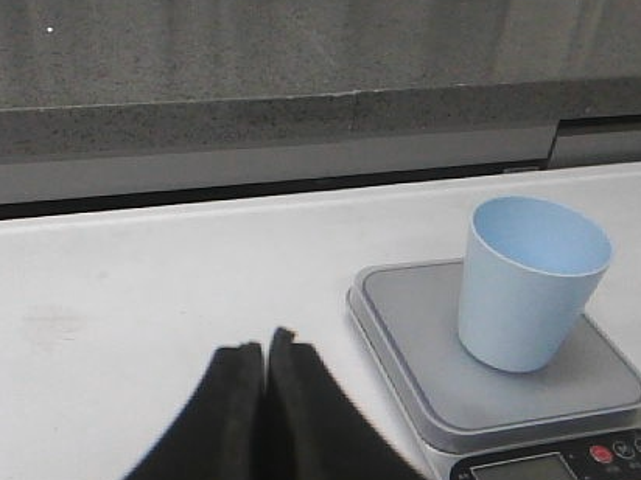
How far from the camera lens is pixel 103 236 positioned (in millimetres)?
578

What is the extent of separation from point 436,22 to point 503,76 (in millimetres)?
136

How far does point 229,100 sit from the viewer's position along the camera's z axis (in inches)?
22.86

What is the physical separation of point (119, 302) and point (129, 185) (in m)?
0.13

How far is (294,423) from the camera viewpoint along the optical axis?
92 mm

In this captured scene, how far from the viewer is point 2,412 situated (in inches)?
16.92

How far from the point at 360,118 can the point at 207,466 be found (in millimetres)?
565

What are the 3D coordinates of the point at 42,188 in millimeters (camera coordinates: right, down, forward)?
(-217, -40, 583)

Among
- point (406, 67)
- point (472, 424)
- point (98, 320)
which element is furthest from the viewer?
point (406, 67)

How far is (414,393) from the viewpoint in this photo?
0.44m

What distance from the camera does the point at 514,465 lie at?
1.396ft

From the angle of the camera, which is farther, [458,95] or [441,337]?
[458,95]

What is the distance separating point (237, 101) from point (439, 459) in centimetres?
30.4

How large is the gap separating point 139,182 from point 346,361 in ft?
0.77

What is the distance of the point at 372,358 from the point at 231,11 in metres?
0.41

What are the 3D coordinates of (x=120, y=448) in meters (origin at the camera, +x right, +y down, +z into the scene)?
(-0.111, 0.116, 0.421)

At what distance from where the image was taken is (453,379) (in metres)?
0.45

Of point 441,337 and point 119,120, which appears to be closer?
point 441,337

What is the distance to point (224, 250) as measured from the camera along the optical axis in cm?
58.2

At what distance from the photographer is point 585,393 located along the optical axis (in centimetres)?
45.4

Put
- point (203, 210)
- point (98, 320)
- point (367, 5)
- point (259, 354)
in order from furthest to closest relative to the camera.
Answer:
point (367, 5) → point (203, 210) → point (98, 320) → point (259, 354)

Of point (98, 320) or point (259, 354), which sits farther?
point (98, 320)

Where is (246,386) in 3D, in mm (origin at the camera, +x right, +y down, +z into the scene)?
(-10, 20, 105)
